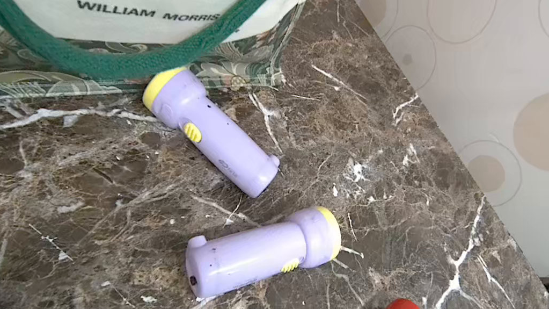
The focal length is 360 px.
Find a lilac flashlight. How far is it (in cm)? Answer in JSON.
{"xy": [236, 259], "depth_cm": 25.2}
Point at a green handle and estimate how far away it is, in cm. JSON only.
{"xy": [0, 6], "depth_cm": 14.2}
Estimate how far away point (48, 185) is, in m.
0.247
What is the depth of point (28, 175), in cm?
24.4
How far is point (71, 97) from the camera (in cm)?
28.3
